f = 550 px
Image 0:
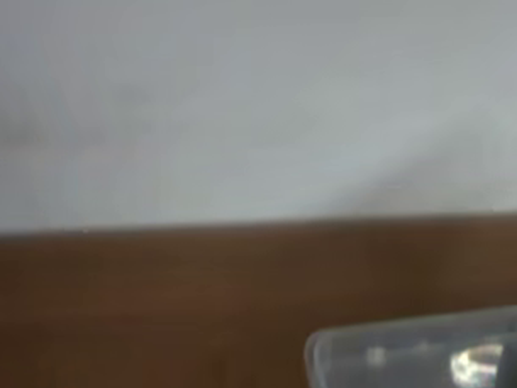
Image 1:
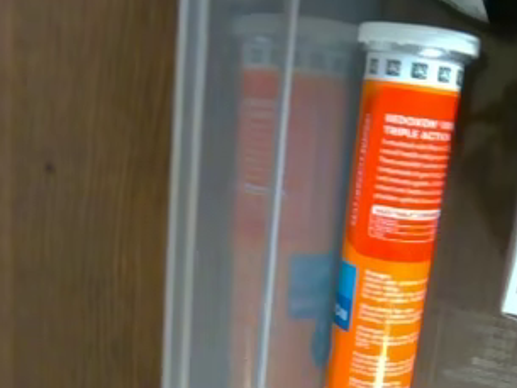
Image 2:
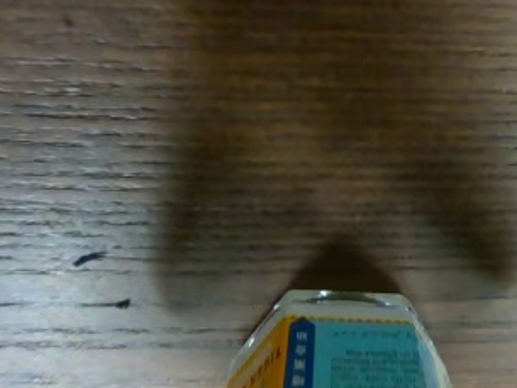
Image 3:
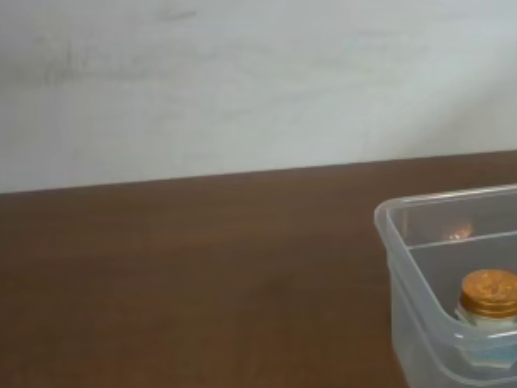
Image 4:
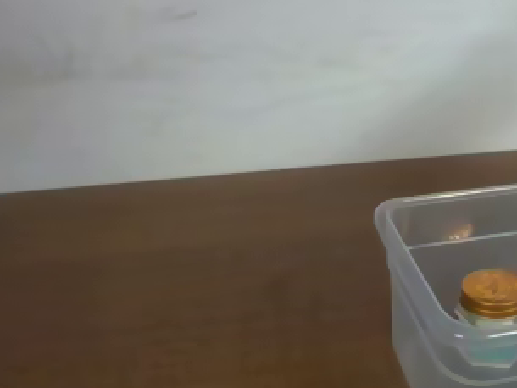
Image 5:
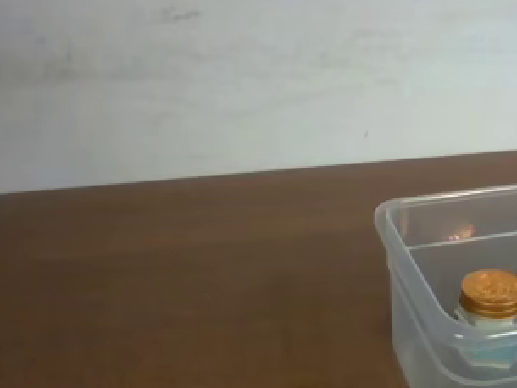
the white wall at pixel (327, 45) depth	0.574 m
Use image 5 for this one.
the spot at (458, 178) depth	0.565 m
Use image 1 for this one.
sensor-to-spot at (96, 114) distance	0.231 m
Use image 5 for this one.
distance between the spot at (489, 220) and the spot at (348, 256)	0.150 m
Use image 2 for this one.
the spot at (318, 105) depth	0.087 m
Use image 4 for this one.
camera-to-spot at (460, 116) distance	0.608 m
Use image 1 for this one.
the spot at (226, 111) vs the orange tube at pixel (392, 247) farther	The spot at (226, 111)
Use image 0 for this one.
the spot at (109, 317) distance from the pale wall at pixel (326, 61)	0.346 m
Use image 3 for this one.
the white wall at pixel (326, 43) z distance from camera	0.573 m
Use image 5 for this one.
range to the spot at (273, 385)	0.334 m
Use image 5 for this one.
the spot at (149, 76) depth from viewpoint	0.587 m
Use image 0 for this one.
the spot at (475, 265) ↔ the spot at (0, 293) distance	0.511 m
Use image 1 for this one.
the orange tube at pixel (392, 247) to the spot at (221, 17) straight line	0.105 m
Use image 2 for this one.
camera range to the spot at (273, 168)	0.094 m
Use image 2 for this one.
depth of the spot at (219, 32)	0.084 m
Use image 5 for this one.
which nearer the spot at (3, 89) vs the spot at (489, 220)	The spot at (489, 220)
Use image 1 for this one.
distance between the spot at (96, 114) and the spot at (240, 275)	0.085 m
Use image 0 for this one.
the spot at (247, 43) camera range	0.592 m
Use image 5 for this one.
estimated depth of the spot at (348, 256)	0.455 m
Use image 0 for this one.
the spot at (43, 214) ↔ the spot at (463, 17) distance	0.526 m
